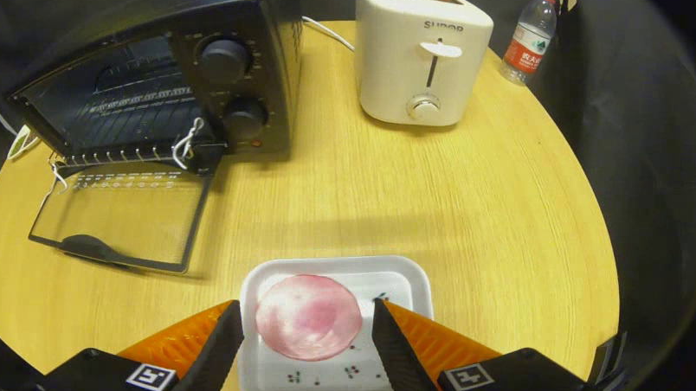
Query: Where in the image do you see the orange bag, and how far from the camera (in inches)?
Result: I can't spot any orange bag.
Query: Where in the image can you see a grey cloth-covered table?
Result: I can't find the grey cloth-covered table in this picture.
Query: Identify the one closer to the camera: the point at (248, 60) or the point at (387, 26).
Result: the point at (248, 60)
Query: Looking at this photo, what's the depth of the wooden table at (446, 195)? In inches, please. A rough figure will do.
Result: 11 inches
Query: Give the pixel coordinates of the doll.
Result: I don't see any doll in this image.
